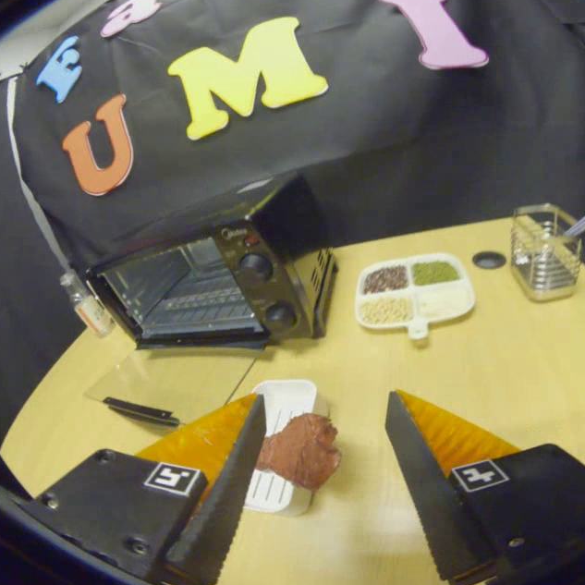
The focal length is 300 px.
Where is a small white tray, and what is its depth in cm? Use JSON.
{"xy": [275, 496], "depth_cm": 18.5}
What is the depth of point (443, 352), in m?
0.294
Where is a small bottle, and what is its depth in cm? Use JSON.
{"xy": [91, 311], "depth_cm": 52.8}
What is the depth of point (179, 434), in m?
0.093
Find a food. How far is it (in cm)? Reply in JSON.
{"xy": [390, 310], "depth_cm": 36.5}
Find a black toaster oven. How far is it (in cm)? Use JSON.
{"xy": [218, 277], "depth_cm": 53.6}
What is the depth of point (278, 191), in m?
0.344
